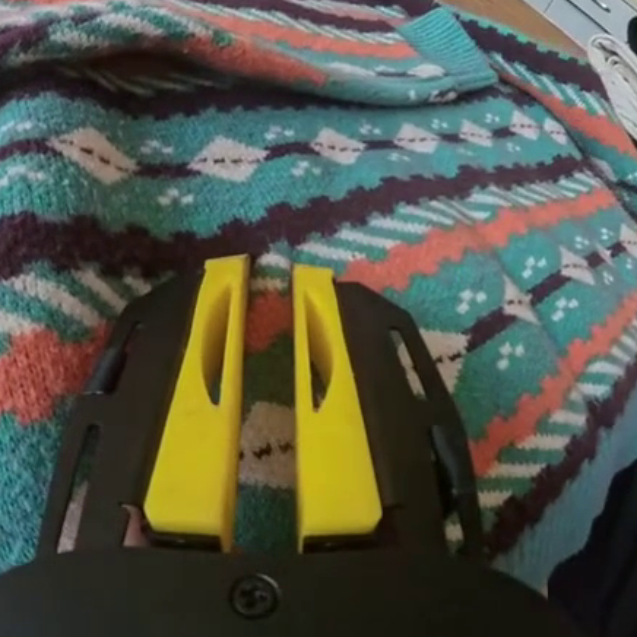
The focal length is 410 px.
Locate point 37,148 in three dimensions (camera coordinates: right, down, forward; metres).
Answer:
(-0.133, -0.079, 0.155)

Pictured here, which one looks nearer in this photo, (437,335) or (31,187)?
(31,187)

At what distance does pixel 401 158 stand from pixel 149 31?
19.7cm

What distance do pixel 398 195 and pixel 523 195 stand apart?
137 mm

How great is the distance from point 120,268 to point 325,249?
109 mm

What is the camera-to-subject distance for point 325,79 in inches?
10.93

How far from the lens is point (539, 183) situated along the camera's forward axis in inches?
13.53

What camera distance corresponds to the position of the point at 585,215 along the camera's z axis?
1.118 ft

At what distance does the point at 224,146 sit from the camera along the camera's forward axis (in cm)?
24.5

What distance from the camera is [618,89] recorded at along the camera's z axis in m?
0.615

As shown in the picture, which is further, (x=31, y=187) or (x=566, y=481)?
(x=566, y=481)

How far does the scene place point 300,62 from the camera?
25.6cm

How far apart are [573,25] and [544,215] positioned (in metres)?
2.351

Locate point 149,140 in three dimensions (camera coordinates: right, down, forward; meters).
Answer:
(-0.103, -0.108, 0.224)

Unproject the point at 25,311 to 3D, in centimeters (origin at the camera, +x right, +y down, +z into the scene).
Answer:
(-11.0, 0.0, 13.1)

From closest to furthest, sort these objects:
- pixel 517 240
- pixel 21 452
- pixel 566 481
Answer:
pixel 21 452 < pixel 566 481 < pixel 517 240

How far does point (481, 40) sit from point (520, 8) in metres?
0.903

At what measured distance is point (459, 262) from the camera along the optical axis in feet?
0.800

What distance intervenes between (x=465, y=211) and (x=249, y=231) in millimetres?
159

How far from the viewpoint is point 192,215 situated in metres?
0.220

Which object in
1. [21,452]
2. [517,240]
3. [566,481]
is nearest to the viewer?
[21,452]

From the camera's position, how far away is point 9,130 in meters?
0.152
